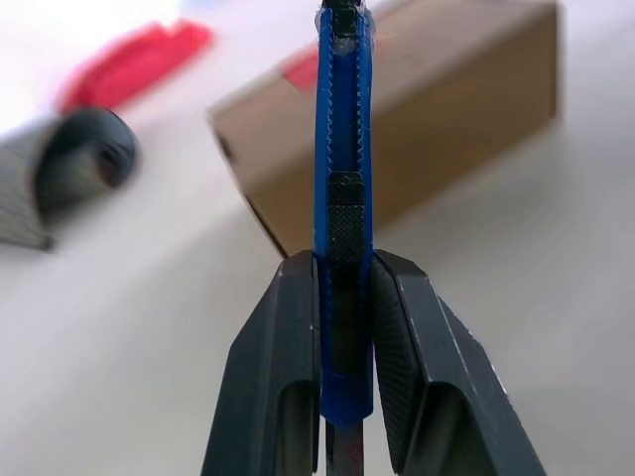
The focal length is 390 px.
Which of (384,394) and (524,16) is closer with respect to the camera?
(384,394)

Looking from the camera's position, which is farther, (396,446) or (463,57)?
(463,57)

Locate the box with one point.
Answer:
(438,109)

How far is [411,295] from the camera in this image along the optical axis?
70mm

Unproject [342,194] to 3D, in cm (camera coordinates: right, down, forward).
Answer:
(0.6, -1.0, 9.0)

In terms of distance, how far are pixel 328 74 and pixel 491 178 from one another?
0.135 metres

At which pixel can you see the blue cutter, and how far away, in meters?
[341,150], 0.095 meters

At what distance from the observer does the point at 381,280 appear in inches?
3.13

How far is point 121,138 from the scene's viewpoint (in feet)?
1.185

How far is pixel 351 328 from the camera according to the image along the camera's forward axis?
3.34 inches

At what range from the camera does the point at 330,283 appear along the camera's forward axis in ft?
0.280

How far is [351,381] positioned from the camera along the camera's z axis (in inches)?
3.37

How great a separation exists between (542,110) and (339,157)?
0.529 ft

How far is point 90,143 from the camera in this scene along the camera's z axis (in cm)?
34.3

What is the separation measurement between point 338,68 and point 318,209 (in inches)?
1.50

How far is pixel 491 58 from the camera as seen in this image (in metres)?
0.169

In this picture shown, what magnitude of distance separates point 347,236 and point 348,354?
2.6 centimetres

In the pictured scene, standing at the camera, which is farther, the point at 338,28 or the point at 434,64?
the point at 434,64

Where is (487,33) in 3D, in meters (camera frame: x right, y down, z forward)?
(0.073, -0.089, 0.167)
